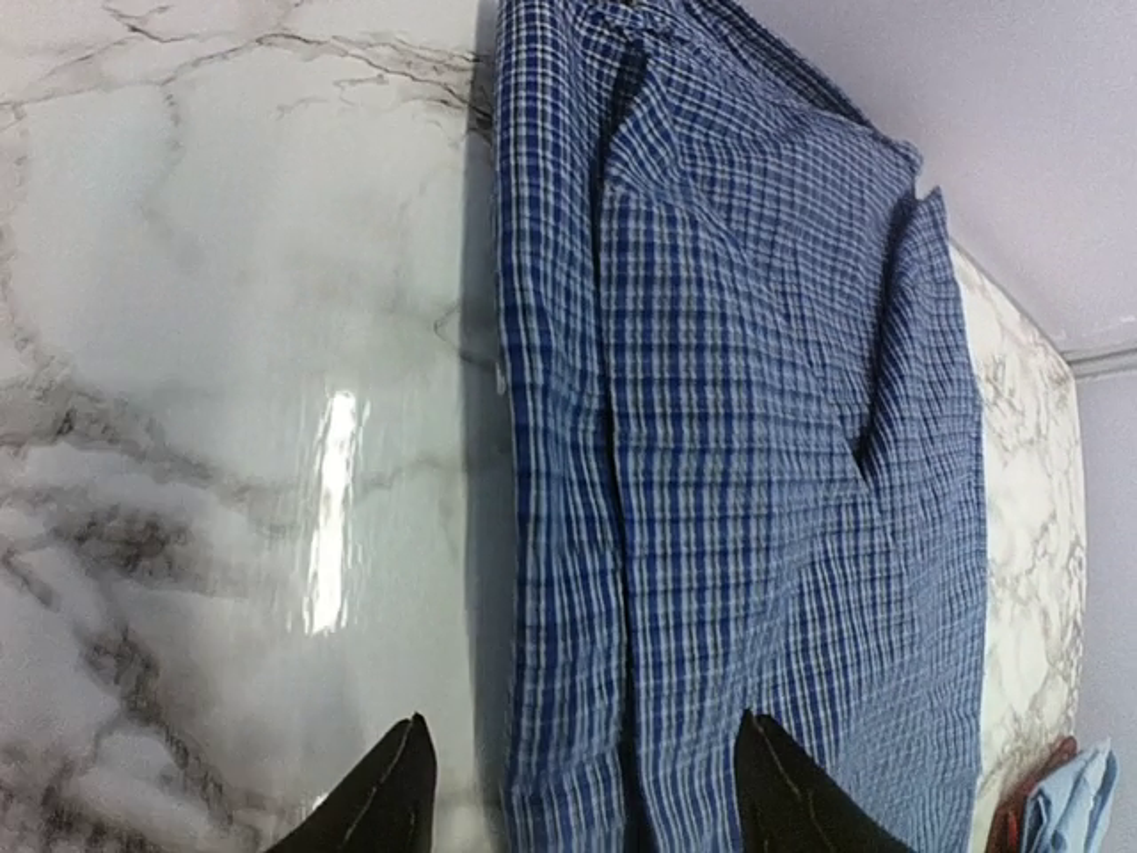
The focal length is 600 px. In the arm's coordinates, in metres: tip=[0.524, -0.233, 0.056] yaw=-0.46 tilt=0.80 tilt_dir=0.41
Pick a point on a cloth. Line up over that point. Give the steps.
Cloth: pixel (743, 398)
Going straight down, the gripper lands at: (467, 685)
Offset right in the image ≈ 0.072 m
Offset up in the image ≈ 0.074 m
Image right, in the arm's axes = (cos(yaw), sin(yaw)) = (cos(-0.46), sin(-0.46)) = (0.896, -0.444)
Image up, in the arm's axes = (-sin(yaw), cos(yaw)) = (0.444, 0.896)
Move = offset right · image right + offset up · image up = 0.072 · (0.896, -0.444) + 0.074 · (0.444, 0.896) = (0.097, 0.034) m
New position = tip + move = (0.524, -0.233) + (0.097, 0.034) = (0.621, -0.199) m
Distance to move = √(0.097² + 0.034²) = 0.103 m
Lined up already (within 0.02 m)? 0.103 ≥ 0.02, so no
